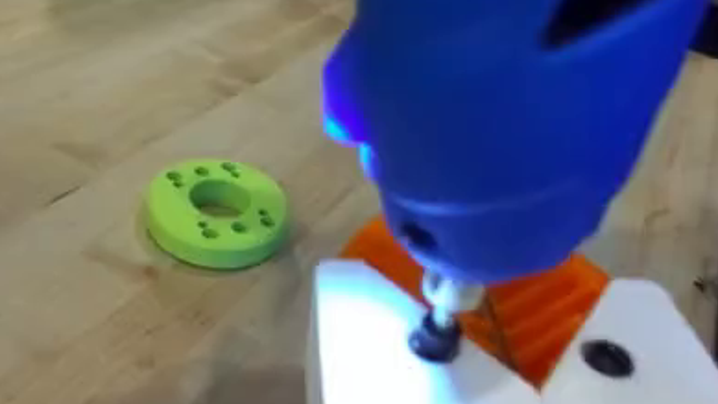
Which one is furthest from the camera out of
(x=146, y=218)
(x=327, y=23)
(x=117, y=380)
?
(x=327, y=23)

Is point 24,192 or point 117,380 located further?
point 24,192

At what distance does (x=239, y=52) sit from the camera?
2.025 feet

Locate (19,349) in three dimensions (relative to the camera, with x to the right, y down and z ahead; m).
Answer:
(-0.166, 0.072, 0.315)

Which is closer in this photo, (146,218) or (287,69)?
(146,218)

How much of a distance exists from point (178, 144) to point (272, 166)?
7.1 centimetres

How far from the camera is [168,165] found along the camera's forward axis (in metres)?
0.46

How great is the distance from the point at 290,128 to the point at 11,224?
0.23m

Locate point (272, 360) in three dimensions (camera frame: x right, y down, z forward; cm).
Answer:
(-4.5, 8.2, 34.9)

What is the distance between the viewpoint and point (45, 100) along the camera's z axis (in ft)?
1.58

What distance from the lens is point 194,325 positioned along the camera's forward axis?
0.35 meters

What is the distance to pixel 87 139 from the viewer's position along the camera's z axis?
0.46m

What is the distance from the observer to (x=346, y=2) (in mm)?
776

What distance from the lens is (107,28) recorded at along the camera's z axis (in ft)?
1.96

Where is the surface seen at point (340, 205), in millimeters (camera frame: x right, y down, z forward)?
(-14, 2, 468)

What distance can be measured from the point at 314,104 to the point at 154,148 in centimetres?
15.7

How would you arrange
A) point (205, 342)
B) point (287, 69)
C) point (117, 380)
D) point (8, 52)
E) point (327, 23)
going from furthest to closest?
point (327, 23) > point (287, 69) > point (8, 52) > point (205, 342) > point (117, 380)

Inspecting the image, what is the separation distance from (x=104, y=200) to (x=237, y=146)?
0.12 meters

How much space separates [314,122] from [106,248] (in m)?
0.22

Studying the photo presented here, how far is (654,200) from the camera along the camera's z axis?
0.57 metres

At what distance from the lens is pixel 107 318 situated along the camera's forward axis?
0.34 meters

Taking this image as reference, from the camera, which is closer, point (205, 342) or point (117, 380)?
point (117, 380)
